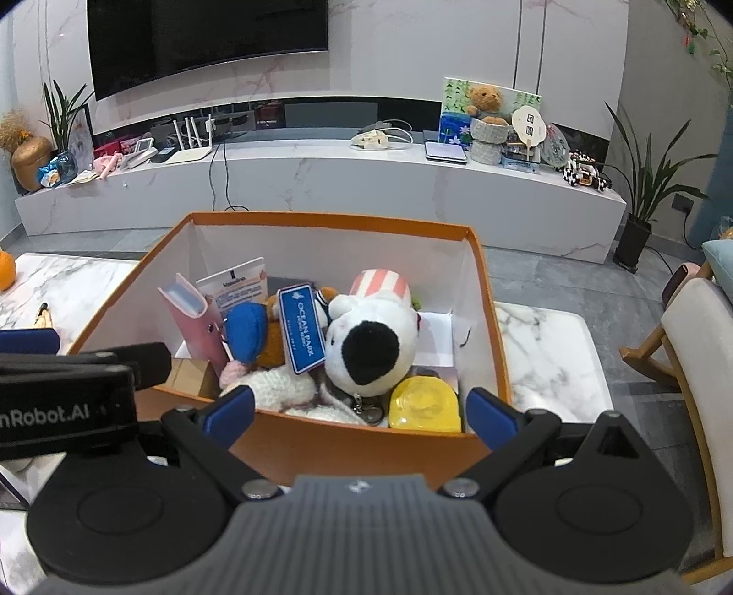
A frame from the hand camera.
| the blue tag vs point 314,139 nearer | The blue tag |
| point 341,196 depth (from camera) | 119.7 cm |
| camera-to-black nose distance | 22.1 cm |
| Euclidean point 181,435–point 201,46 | 148.4 cm |
